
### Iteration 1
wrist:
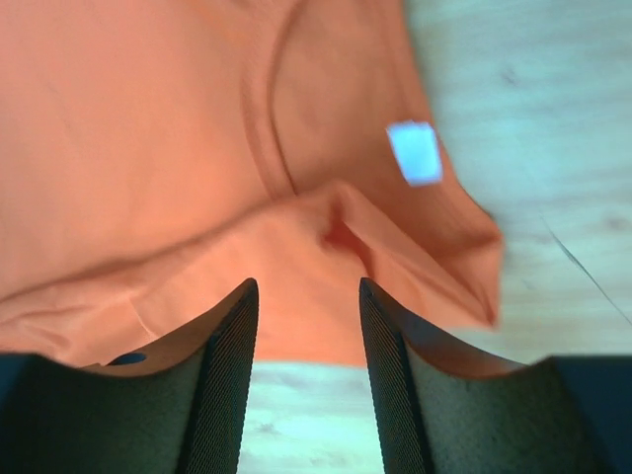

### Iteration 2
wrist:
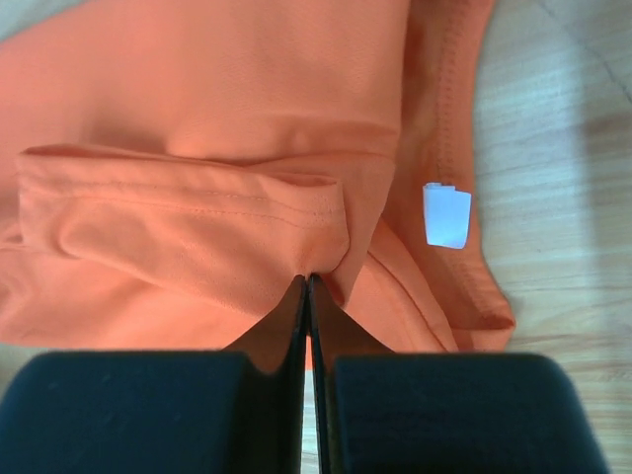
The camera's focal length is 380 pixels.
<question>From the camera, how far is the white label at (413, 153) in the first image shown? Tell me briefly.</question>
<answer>Maybe 17.7 cm.</answer>
